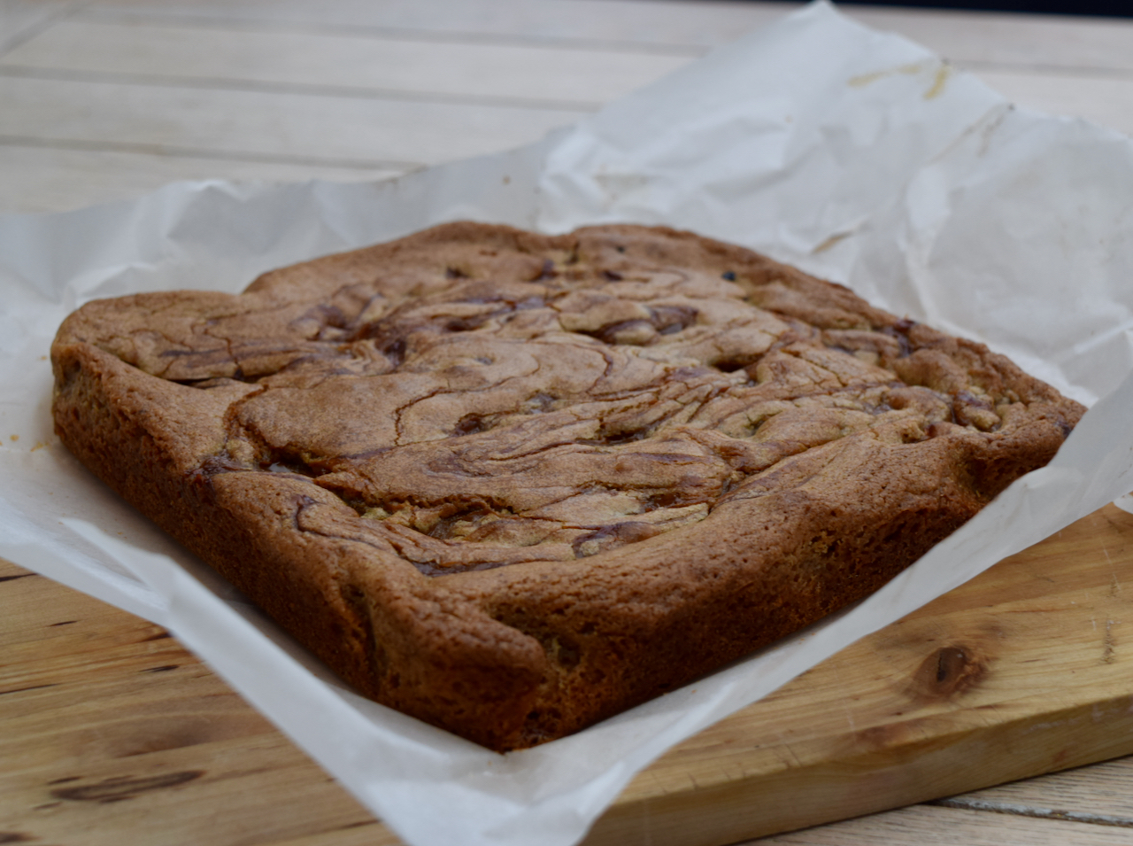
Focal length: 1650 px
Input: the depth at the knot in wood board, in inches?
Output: Roughly 16.5in from the viewpoint.
